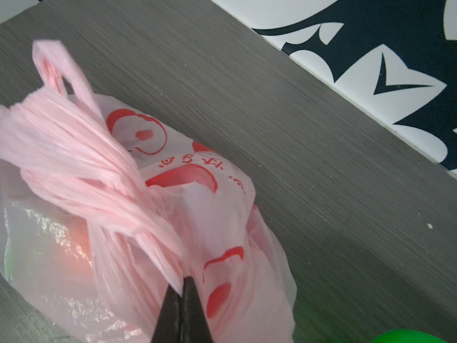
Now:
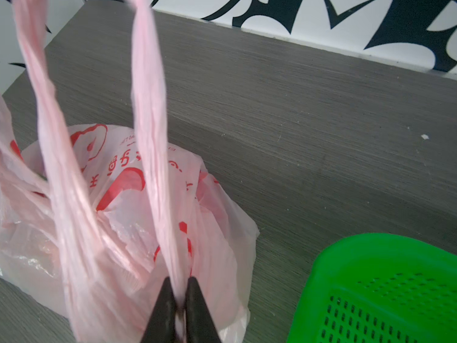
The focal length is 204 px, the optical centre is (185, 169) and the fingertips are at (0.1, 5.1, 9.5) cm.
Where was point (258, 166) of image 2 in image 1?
[289, 209]
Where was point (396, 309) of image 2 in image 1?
out of view
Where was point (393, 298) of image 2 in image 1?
out of view
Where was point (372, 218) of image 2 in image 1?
[378, 290]
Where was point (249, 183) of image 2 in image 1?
[277, 226]
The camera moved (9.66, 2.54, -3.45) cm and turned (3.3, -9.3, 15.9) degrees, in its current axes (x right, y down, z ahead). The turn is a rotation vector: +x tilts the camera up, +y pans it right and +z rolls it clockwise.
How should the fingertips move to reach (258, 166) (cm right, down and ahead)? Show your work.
In image 1: (289, 209)
Lens distortion: small
Corrected for the turn = (289, 209) rotated by (-3.3, 9.3, -15.9) degrees = (346, 188)
Shift in x = 346 - 258 = 88 px
Pixels from centre = 346 - 185 = 161 px
Depth = (focal length × move right - pixels from centre × move ahead) / shift = (204 × 9.66 - 161 × (-3.45)) / 88 = (1970.64 - (-555.45)) / 88 = 2526.09 / 88 = 28.7 cm
Right of the camera = (x - centre x) × depth / focal length = (258 - 185) × 28.7 / 204 = 10.3 cm
Down from the camera = (y - centre y) × depth / focal length = (166 - 169) × 28.7 / 204 = -0.4 cm
From the fingertips = (right, down, depth) - fingertips = (10.3, -0.4, 28.7) - (0.1, 5.1, 9.5) = (10.2, -5.5, 19.2) cm
Between the fingers? no
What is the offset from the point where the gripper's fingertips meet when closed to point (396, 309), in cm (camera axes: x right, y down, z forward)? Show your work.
In image 1: out of view, so can't triangulate
Depth by eye ≈ 20.1 cm
Right of the camera ≈ 20.9 cm
Down from the camera ≈ 12.9 cm
From the fingertips = (right, down, depth) - fingertips = (20.9, 12.9, 20.1) - (0.1, 5.1, 9.5) = (20.8, 7.8, 10.6) cm
Between the fingers? no
